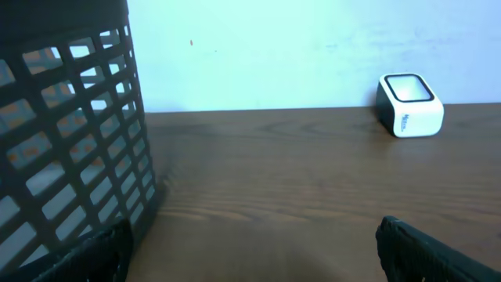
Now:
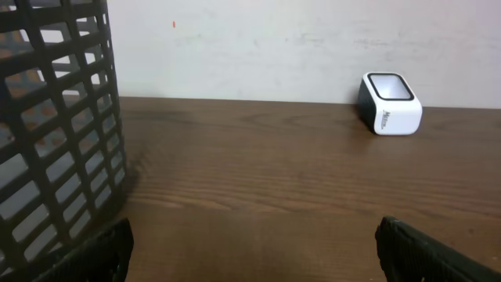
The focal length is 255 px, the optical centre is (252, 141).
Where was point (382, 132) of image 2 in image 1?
[402, 135]
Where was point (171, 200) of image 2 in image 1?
[198, 213]
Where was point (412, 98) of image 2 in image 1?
[432, 98]
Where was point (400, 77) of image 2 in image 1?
[419, 77]
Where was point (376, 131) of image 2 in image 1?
[395, 134]
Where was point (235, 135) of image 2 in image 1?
[254, 145]
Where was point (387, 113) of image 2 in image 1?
[406, 116]
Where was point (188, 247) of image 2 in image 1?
[215, 258]
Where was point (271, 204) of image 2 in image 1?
[291, 213]
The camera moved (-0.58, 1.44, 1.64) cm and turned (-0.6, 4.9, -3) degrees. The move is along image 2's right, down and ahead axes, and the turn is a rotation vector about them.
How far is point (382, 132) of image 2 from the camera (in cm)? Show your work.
In image 1: (402, 135)
Lens distortion: small
Without the rotation = (402, 135) rotated by (0.6, -4.9, 3) degrees = (374, 140)
Parallax in x = 374 - 382 = -8 px, too small to triangulate
Depth by eye ≈ 48.1 cm
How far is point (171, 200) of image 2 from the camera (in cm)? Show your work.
In image 1: (198, 213)
Lens distortion: small
Without the rotation = (198, 213) rotated by (0.6, -4.9, 3) degrees = (171, 208)
Parallax in y = 208 - 200 = 8 px, too small to triangulate
Depth by eye ≈ 33.4 cm
